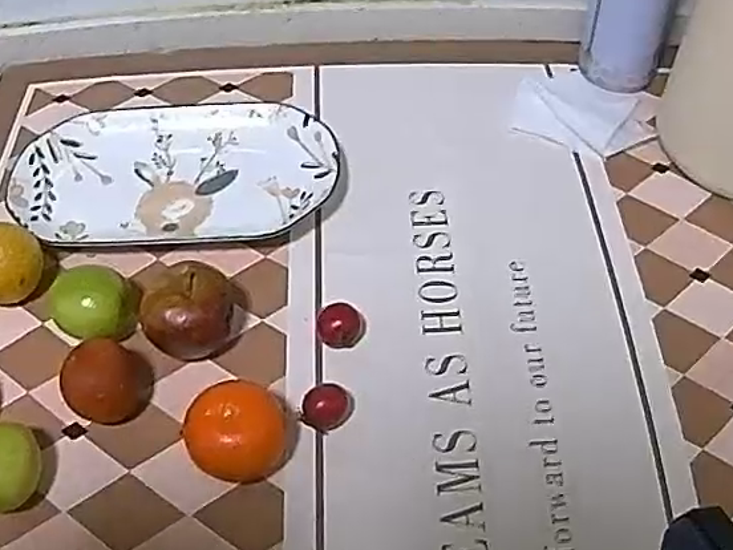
Does nudging the large bright orange at column 239, row 421 on its left side, as the camera sees it, move it farther or closer, relative to the brown fruit at column 106, row 380?

farther

If the brown fruit at column 106, row 380 were slid sideways to the farther side edge of the photo, which edge would it reach, left or right?

right

Should a planner that only sees the right half of the picture be able to grasp the large bright orange at column 239, row 421?

no

